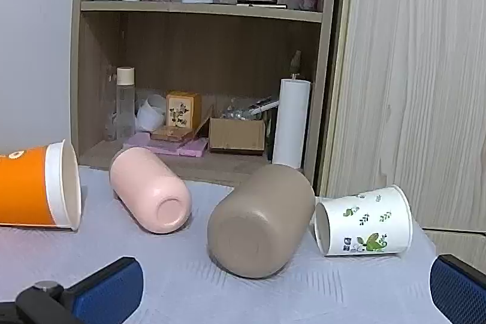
Would sliding the taupe cup located at (261, 220) rightward in the image start closing the horizontal gap to the pink cup located at (149, 196)? Answer in JSON. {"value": "no"}
Pushing the orange paper cup located at (11, 187) leftward: does that bring it nearer the image centre? Answer in JSON. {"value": "no"}
A vertical line sweeps across the photo from right to left. Which does it reach last, the taupe cup located at (261, 220) or the pink cup located at (149, 196)? Answer in JSON. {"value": "the pink cup"}
Is it untrue that the white leaf-print paper cup located at (363, 230) is not left of the orange paper cup located at (11, 187)? Answer in JSON. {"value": "no"}
